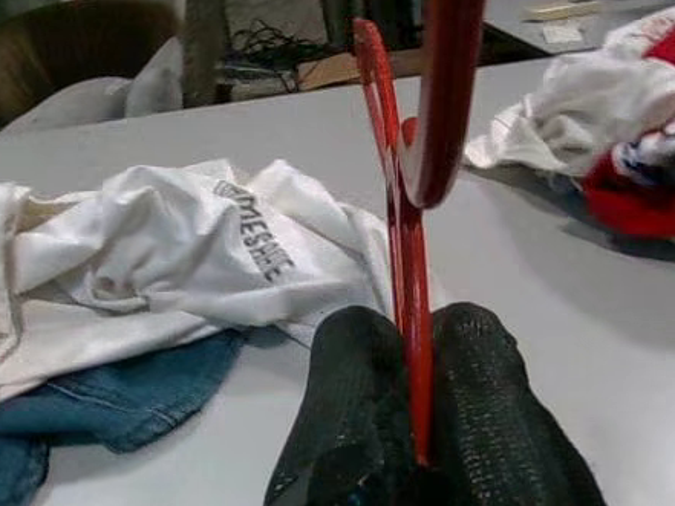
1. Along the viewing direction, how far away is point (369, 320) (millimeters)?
85
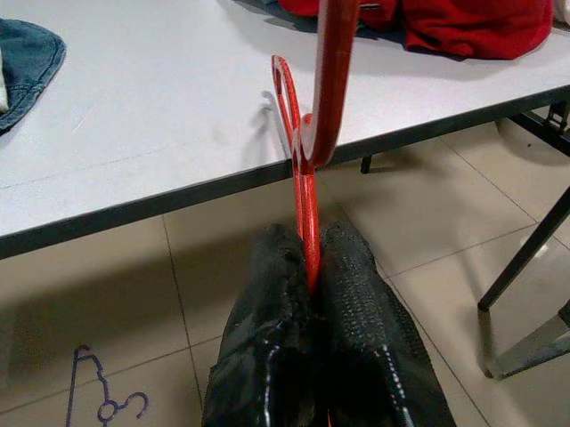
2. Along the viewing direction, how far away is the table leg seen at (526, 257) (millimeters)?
757
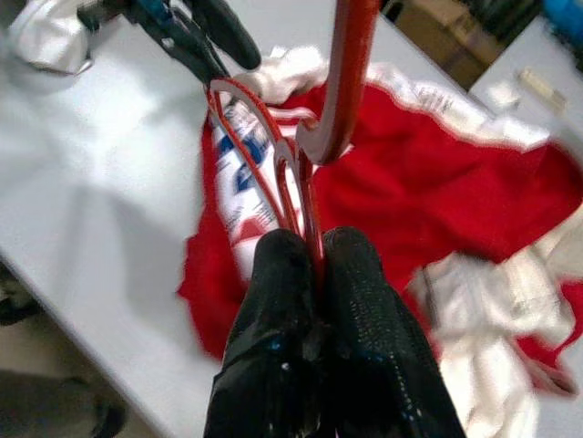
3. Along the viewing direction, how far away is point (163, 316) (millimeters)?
278
